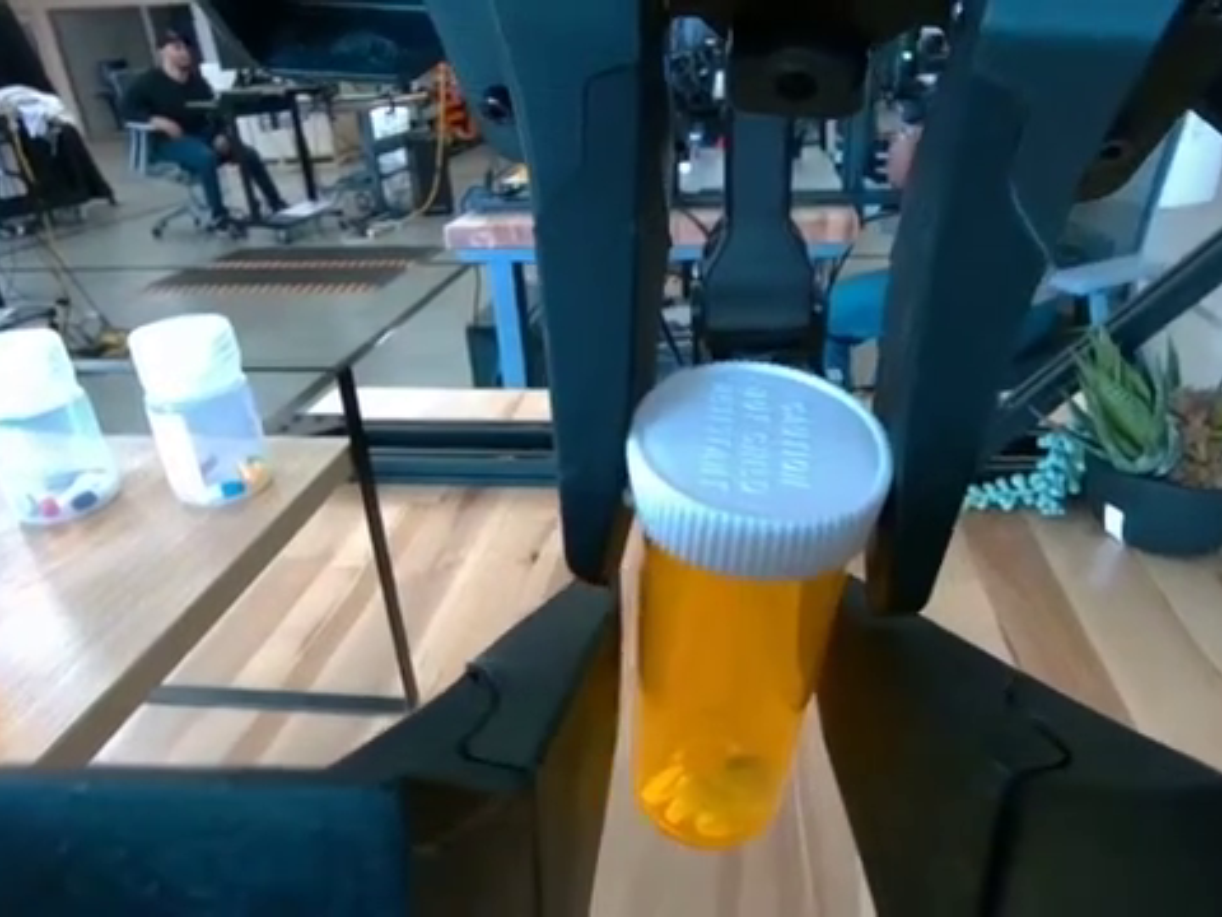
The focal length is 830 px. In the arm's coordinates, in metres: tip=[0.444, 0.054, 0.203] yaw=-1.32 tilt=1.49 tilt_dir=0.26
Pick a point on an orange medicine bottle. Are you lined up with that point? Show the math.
Orange medicine bottle: pixel (724, 635)
Where the gripper would land if lowered vertically: (730, 609)
Gap right in the picture: about -0.003 m
Gap up in the picture: about -0.018 m
Picture right, in the arm's axes = (cos(yaw), sin(yaw)) = (cos(-1.32), sin(-1.32)) = (0.248, -0.969)
Picture up, in the arm's axes = (-sin(yaw), cos(yaw)) = (0.969, 0.248)
Move = gap right * picture right + gap up * picture up = -0.003 * (0.248, -0.969) + (-0.018) * (0.969, 0.248) = (-0.018, -0.002) m
Goal = tip + move = (0.444, 0.054) + (-0.018, -0.002) = (0.426, 0.052) m
Length of the move = sqrt((-0.018)^2 + (-0.002)^2) = 0.018 m
Lined up (within 0.02 m)? 0.018 < 0.02, so yes
